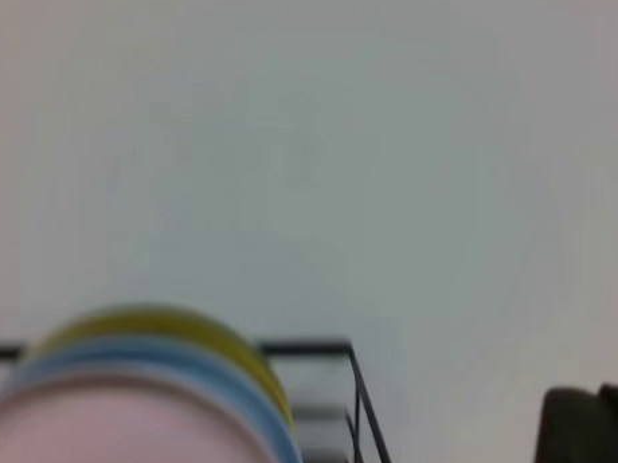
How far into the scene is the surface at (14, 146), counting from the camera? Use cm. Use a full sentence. The z-distance from the camera to the surface at (14, 146) is 49.4 cm.
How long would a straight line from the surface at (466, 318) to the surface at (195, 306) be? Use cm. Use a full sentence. The distance of the surface at (466, 318) from the surface at (195, 306) is about 18.0 cm.
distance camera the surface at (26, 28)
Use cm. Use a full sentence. The image puts the surface at (26, 28) at a depth of 46.0 cm.
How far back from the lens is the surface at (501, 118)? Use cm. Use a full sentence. The camera is separated from the surface at (501, 118) by 49.2 cm.
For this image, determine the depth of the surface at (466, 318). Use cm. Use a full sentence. From the lens, the surface at (466, 318) is about 54.8 cm away.
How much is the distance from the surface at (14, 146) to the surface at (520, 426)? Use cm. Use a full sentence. Measured point to point, the surface at (14, 146) and the surface at (520, 426) are 39.2 cm apart.
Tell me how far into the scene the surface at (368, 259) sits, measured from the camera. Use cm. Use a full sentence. The z-distance from the camera to the surface at (368, 259) is 52.6 cm.
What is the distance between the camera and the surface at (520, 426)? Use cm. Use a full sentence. The estimated depth of the surface at (520, 426) from the camera is 59.0 cm.
